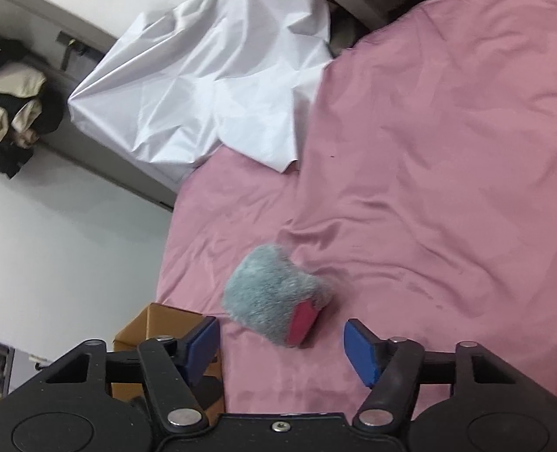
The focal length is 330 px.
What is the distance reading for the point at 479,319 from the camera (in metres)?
0.160

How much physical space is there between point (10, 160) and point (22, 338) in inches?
29.76

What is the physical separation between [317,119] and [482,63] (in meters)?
0.207

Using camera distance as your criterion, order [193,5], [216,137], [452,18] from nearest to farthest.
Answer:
[452,18], [216,137], [193,5]

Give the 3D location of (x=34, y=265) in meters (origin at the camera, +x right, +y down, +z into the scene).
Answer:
(-1.063, 0.152, 1.124)

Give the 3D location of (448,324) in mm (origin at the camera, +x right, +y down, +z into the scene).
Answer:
(107, 61, 179)

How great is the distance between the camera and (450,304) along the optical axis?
18.5 cm

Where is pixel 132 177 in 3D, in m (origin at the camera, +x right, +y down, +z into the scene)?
(-0.729, -0.248, 1.505)

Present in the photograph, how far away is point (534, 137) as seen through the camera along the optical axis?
0.181 metres

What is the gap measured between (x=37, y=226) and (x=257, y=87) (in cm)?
123.3

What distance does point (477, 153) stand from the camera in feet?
0.697

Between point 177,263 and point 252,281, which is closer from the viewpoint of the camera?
point 252,281

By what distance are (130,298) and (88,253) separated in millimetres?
296

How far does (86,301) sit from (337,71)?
4.523 ft

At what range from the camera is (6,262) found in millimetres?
1029

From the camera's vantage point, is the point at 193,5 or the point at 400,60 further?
the point at 193,5

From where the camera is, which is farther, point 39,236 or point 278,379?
point 39,236

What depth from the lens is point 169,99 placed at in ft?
2.172

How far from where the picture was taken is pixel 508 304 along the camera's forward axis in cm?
15.1

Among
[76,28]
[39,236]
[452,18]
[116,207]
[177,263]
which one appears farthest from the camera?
[116,207]

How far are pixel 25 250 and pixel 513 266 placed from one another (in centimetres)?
156.8

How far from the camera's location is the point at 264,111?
507 mm

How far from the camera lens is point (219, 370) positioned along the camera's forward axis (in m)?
0.345
